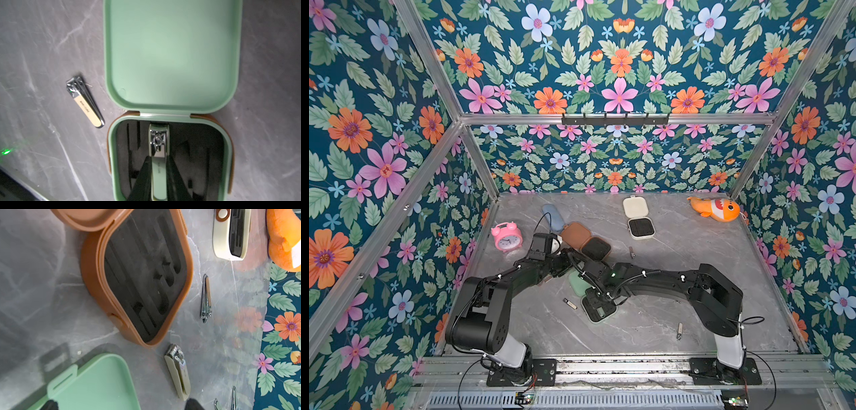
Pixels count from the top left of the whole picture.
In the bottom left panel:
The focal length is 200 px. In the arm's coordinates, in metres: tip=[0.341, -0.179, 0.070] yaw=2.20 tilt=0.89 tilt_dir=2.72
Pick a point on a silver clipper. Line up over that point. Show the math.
Silver clipper: pixel (205, 298)
Spot straight below the gripper: (64, 372)
Error right in the picture ≈ 0.214 m
Error up in the picture ≈ 0.032 m
Picture right, in the arm's axes = (cos(yaw), sin(yaw)) = (cos(2.20), sin(2.20)) = (-0.589, 0.808)
Picture up, in the arm's axes = (-sin(yaw), cos(yaw)) = (-0.808, -0.589)
Move = error right × picture right + error up × picture up = 0.214 × (-0.589, 0.808) + 0.032 × (-0.808, -0.589) = (-0.152, 0.154) m
Target = tip + move = (0.341, -0.179) + (-0.152, 0.154) = (0.189, -0.025) m
Length of the move = √((-0.152)² + 0.154²) = 0.216 m
Lined up already (within 0.02 m)? 0.216 ≥ 0.02, so no
